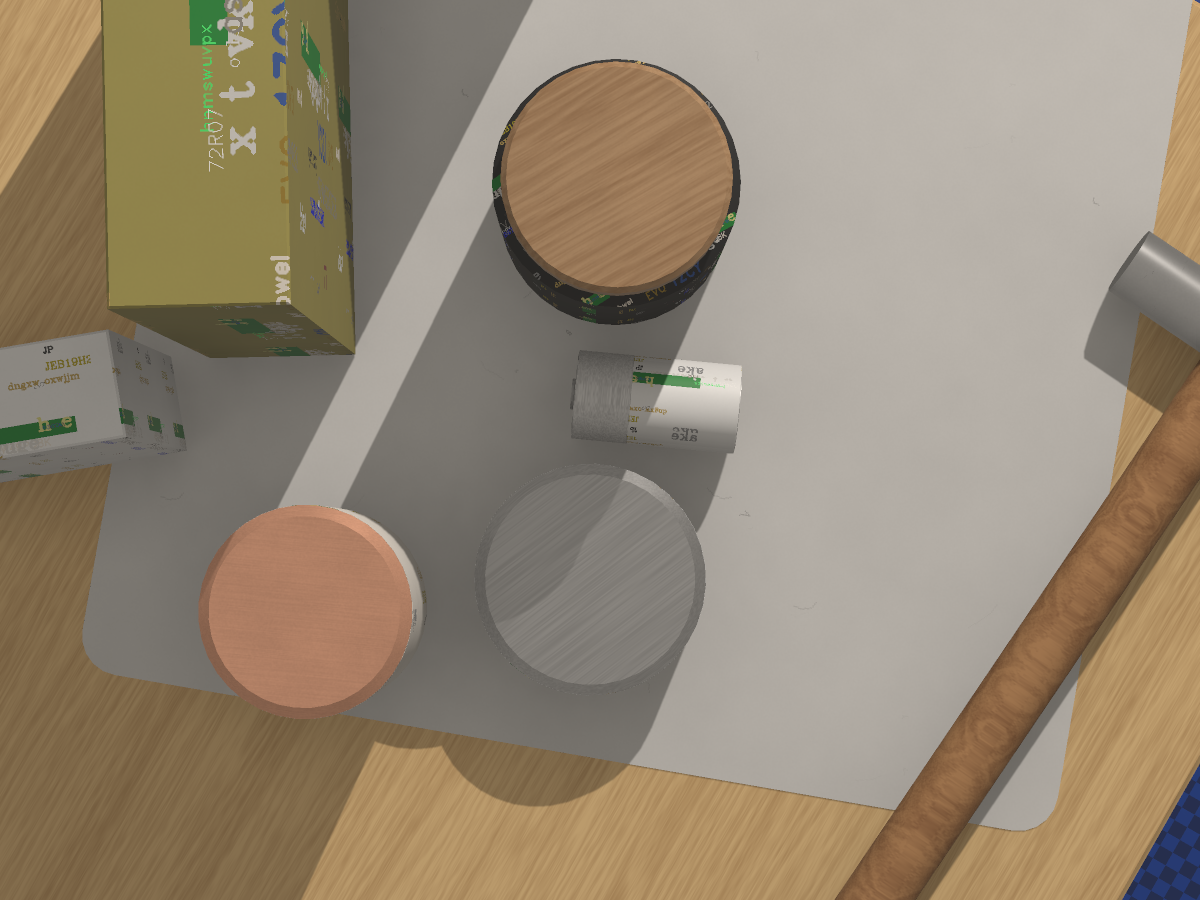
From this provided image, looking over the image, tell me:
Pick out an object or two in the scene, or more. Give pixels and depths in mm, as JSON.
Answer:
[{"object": "jar", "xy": [616, 190], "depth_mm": 1182}, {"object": "battery", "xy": [656, 401], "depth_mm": 1271}]

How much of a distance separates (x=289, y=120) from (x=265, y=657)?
229mm

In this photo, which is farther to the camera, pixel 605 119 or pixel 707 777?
pixel 707 777

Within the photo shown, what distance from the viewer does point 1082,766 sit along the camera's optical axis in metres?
1.301

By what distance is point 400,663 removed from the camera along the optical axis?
1.210m

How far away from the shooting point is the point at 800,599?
1302 millimetres

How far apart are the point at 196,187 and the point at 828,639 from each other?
0.372 metres

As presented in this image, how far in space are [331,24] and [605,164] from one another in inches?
4.59

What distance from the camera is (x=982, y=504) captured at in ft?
4.276

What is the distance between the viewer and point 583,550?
49.91 inches

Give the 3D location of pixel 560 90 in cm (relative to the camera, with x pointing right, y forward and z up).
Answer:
(-1.3, 118.3, 12.3)

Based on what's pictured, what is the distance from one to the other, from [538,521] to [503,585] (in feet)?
0.088

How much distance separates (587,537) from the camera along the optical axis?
1.268 metres

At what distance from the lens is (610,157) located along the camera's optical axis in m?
1.182

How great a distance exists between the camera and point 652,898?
4.264 feet

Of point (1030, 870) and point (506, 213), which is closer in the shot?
point (506, 213)

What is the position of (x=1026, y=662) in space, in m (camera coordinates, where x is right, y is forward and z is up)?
(0.157, 1.277, -0.078)
